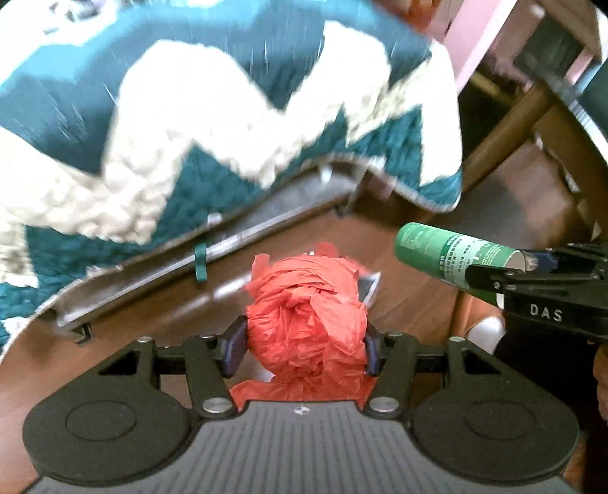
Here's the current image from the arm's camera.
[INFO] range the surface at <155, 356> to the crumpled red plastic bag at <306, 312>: 67 mm
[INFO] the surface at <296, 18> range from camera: 193 mm
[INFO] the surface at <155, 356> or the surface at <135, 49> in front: the surface at <155, 356>
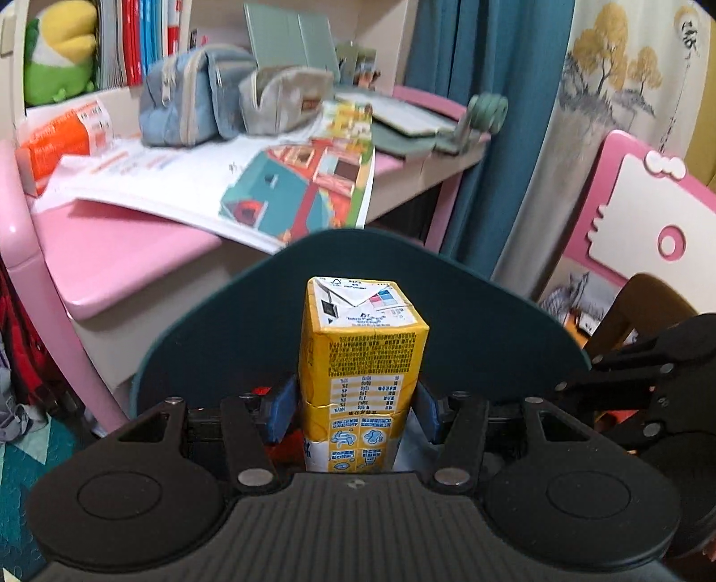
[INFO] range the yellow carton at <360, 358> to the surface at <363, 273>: 151 mm
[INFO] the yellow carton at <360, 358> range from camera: 112 mm
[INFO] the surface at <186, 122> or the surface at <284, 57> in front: the surface at <186, 122>
